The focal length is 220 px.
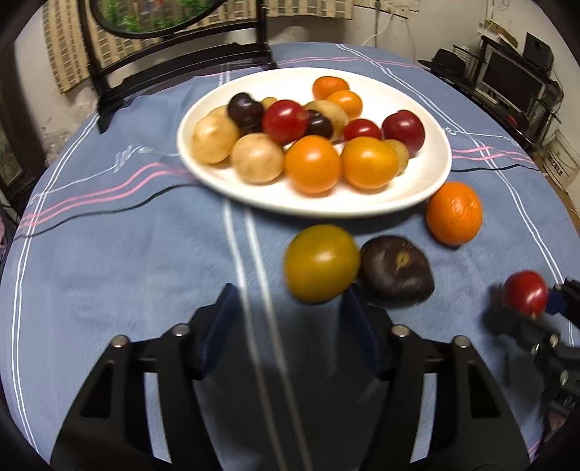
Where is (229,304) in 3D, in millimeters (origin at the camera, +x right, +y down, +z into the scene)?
(-29, 36, 101)

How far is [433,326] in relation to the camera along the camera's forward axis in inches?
4.17

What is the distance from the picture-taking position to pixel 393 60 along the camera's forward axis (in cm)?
38.6

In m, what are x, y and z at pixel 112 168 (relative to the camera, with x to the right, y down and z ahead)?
(-0.206, -0.072, 0.191)

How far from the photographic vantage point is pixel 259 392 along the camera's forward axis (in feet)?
0.30

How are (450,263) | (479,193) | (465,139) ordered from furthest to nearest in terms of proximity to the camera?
1. (465,139)
2. (479,193)
3. (450,263)

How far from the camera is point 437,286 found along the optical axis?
12.1 cm

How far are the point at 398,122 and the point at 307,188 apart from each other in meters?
0.10

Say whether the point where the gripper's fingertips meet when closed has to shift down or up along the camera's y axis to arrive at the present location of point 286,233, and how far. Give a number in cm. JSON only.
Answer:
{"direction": "up", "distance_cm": 3.2}

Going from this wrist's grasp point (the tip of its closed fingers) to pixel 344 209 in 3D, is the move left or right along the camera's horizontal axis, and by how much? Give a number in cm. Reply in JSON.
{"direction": "right", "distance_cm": 2.8}

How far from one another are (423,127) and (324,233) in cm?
14.7

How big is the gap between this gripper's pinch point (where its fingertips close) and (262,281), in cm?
1.7

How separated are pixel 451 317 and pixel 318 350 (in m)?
0.09

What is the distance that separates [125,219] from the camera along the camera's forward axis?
0.497 feet

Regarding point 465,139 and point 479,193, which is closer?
point 479,193

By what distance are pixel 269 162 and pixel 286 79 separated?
0.18m

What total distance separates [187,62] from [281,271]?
431 millimetres

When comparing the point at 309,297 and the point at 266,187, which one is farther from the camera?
the point at 266,187

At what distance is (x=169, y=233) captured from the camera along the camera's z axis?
143mm

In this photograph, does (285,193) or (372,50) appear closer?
(285,193)

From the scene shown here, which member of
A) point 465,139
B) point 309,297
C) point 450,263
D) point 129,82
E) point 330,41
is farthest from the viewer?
point 330,41

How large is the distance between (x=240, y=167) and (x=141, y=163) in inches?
4.51

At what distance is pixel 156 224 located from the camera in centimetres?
14.8

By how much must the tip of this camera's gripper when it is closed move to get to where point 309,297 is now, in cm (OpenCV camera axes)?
(1.0, -0.2, -2.7)

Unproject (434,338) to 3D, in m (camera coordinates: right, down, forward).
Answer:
(0.087, 0.065, 0.101)

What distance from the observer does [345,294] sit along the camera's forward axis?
114 millimetres

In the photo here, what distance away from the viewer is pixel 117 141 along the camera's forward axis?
221 millimetres
